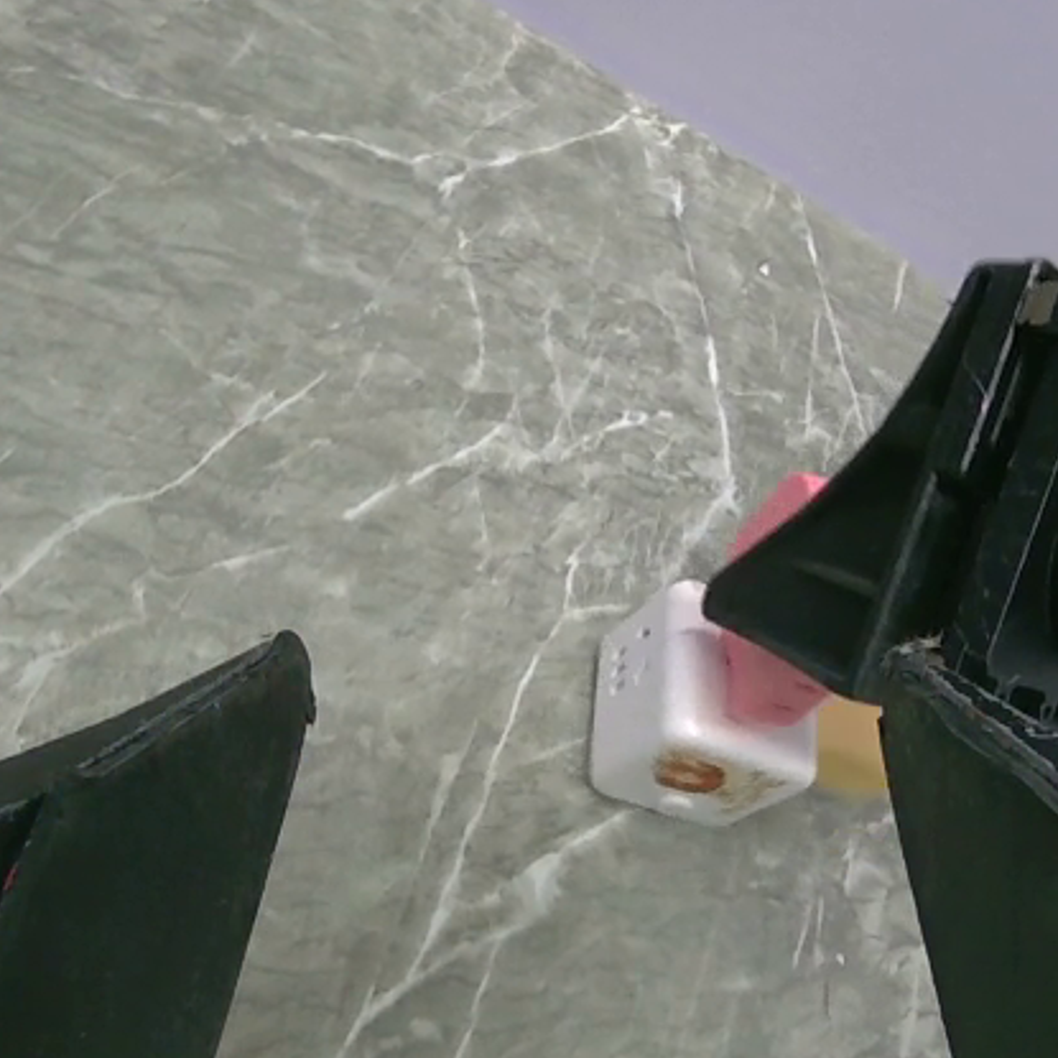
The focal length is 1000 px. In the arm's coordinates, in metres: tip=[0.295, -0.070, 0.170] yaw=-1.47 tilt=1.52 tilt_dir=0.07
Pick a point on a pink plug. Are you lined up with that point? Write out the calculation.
Pink plug: pixel (768, 694)
Spot straight below the gripper: (268, 917)
Error right in the picture ≈ 0.110 m
Error up in the picture ≈ 0.066 m
Picture right, in the arm's axes = (cos(yaw), sin(yaw)) = (cos(-1.47), sin(-1.47)) = (0.101, -0.995)
Picture up, in the arm's axes = (-sin(yaw), cos(yaw)) = (0.995, 0.101)
Move = error right × picture right + error up × picture up = 0.110 × (0.101, -0.995) + 0.066 × (0.995, 0.101) = (0.077, -0.103) m
Target = tip + move = (0.295, -0.070) + (0.077, -0.103) = (0.372, -0.173) m
Length of the move = √(0.077² + (-0.103)²) = 0.129 m
Lined up (within 0.02 m)? 0.129 ≥ 0.02, so no
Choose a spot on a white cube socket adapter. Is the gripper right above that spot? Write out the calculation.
White cube socket adapter: pixel (666, 745)
Spot straight below the gripper: (268, 917)
Error right in the picture ≈ 0.090 m
Error up in the picture ≈ 0.053 m
Picture right, in the arm's axes = (cos(yaw), sin(yaw)) = (cos(-1.47), sin(-1.47)) = (0.101, -0.995)
Picture up, in the arm's axes = (-sin(yaw), cos(yaw)) = (0.995, 0.101)
Move = error right × picture right + error up × picture up = 0.090 × (0.101, -0.995) + 0.053 × (0.995, 0.101) = (0.062, -0.084) m
Target = tip + move = (0.295, -0.070) + (0.062, -0.084) = (0.357, -0.154) m
Length of the move = √(0.062² + (-0.084)²) = 0.104 m
Lined up (within 0.02 m)? 0.104 ≥ 0.02, so no
